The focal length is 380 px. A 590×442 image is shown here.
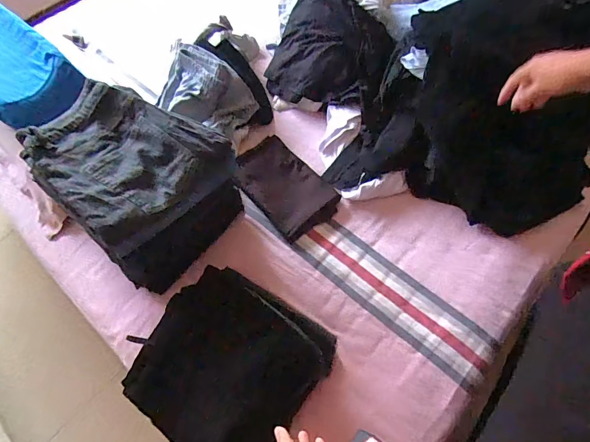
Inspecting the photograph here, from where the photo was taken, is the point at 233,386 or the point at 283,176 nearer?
the point at 233,386

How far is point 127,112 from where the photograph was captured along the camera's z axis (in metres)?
0.739

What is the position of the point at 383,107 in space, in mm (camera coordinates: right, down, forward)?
(228, -290, 972)

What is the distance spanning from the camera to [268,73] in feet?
3.604

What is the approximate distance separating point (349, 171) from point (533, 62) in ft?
1.639

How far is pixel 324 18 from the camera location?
1031 mm

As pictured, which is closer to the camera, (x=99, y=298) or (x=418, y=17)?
(x=99, y=298)

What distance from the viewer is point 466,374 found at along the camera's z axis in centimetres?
75.3

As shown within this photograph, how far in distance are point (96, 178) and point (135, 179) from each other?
0.216 ft

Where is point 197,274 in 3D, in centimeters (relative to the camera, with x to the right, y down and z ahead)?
(-21.8, 11.9, 85.0)

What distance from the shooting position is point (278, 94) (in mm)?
1095

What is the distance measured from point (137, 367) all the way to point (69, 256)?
43.0 centimetres

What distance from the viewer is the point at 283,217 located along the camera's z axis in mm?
923

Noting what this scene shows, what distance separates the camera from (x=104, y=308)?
0.886 metres

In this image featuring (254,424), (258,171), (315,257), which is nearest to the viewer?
(254,424)

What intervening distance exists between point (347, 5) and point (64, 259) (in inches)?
38.71

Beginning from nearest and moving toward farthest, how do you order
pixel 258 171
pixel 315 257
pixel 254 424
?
pixel 254 424 < pixel 315 257 < pixel 258 171

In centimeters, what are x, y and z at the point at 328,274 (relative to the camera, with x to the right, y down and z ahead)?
(7.7, 12.1, 85.5)

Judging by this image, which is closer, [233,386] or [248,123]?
[233,386]

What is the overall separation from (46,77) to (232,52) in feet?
1.568

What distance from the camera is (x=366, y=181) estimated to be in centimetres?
90.4

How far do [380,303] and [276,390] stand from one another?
280 mm

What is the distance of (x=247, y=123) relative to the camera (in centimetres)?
102.5
